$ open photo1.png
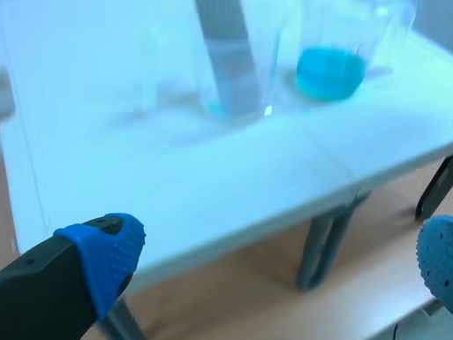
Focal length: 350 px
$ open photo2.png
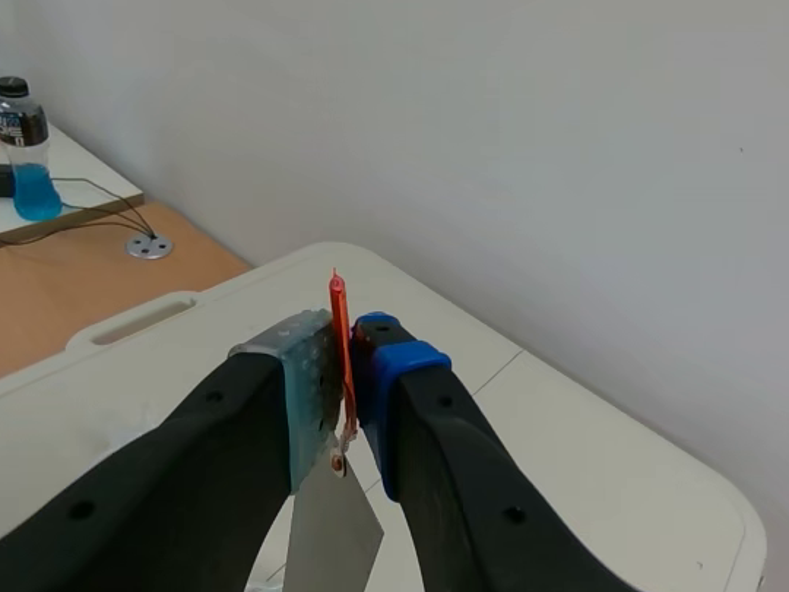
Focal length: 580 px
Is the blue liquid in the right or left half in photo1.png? right
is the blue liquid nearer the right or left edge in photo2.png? left
